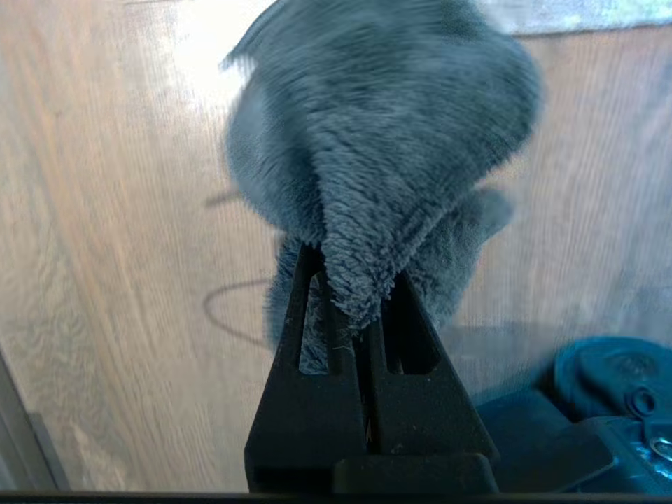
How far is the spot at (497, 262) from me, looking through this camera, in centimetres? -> 52.1 cm
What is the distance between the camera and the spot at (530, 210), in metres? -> 0.498 m
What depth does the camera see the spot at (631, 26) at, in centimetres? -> 42.6 cm
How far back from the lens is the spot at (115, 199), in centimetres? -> 47.2 cm
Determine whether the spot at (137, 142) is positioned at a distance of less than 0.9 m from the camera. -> yes
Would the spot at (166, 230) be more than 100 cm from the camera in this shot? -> no
